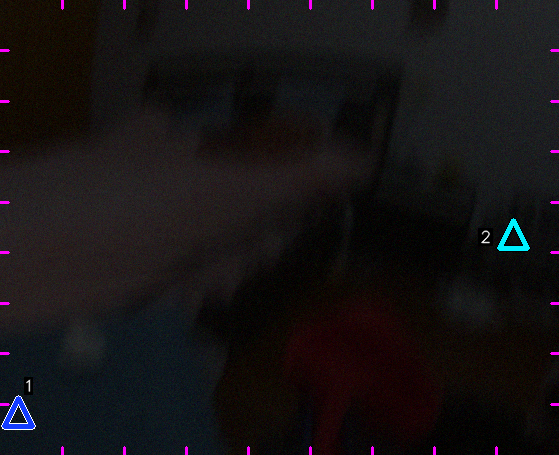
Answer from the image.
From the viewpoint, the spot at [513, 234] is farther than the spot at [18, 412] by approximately 1.30 m.
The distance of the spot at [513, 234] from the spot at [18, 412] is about 1.93 m.
